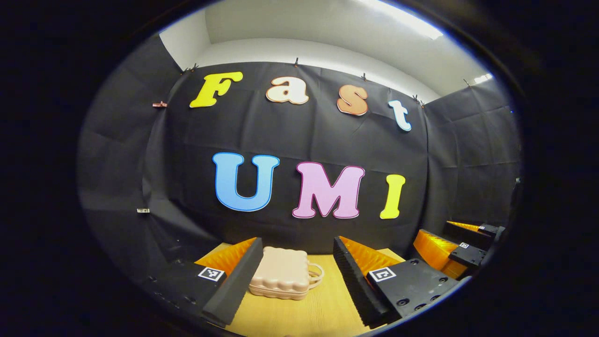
Looking at this photo, what's the depth of the spot at pixel (268, 135)? Report lengths in cm.
roughly 73.3 cm
Looking at this photo, what's the depth of the spot at pixel (368, 105)? Report lengths in cm.
roughly 79.4 cm
Looking at this photo, what's the depth of the spot at pixel (254, 155)? Report lengths in cm.
roughly 72.5 cm
Looking at this photo, what's the depth of the spot at pixel (170, 158)? Report lengths in cm.
roughly 72.3 cm
